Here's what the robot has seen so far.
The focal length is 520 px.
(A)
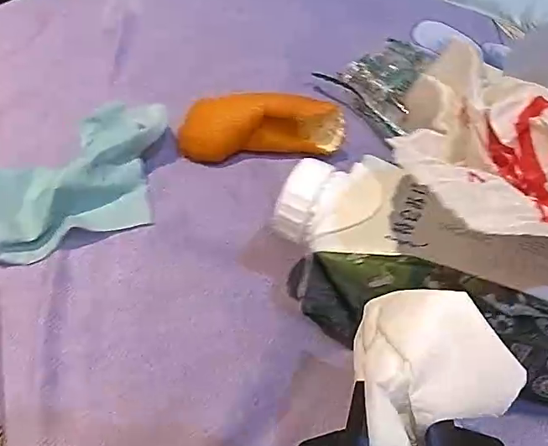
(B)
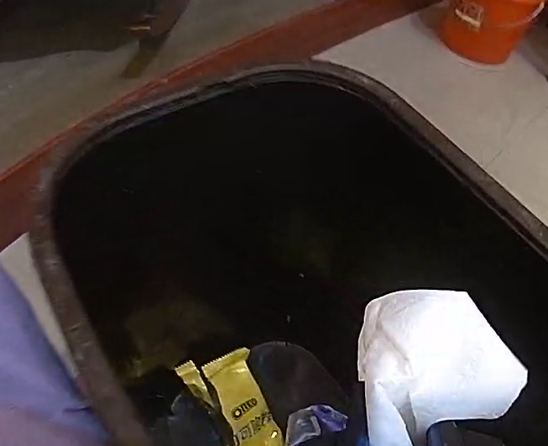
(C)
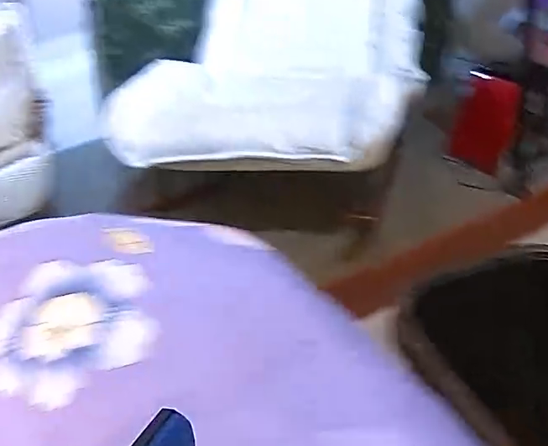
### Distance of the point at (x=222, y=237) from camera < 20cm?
Nope.

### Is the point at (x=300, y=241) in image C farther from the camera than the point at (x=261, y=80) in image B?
Yep.

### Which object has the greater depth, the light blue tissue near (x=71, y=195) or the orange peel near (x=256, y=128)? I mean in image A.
The orange peel.

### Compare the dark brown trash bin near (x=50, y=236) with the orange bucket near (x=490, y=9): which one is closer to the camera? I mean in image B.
The dark brown trash bin.

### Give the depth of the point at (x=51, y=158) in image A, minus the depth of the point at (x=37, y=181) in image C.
-103.1cm.

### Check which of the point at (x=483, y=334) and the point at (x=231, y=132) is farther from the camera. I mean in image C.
The point at (x=231, y=132).

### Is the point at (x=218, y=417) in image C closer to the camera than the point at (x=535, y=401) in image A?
Nope.

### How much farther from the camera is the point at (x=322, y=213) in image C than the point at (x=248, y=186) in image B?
114.1cm.

